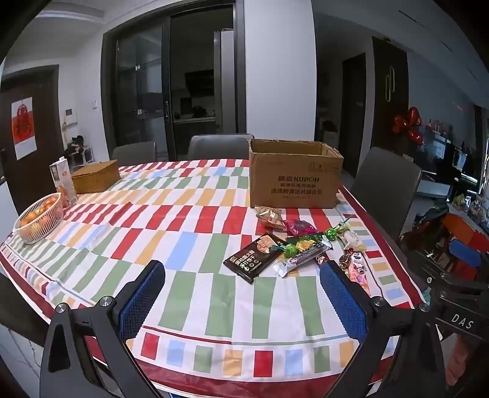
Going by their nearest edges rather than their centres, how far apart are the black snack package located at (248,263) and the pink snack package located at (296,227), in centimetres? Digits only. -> 2
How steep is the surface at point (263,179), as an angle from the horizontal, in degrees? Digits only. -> 87
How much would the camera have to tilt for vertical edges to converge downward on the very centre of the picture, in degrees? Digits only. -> 62
